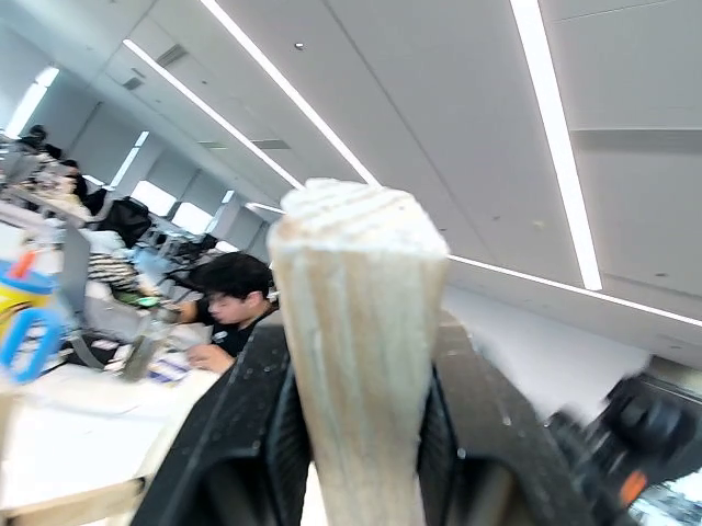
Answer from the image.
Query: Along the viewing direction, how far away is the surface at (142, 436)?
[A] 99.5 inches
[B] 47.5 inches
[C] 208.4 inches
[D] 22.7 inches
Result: D
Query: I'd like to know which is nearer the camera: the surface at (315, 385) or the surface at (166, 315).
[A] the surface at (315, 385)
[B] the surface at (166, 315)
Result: A
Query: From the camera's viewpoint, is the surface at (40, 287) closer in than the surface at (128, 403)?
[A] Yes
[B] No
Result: A
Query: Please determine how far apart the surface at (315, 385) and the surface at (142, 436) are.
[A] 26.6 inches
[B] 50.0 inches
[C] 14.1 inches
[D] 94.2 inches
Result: A
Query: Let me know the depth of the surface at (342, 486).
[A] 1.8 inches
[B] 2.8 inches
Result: B
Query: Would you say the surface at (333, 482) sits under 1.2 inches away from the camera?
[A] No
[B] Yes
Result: A
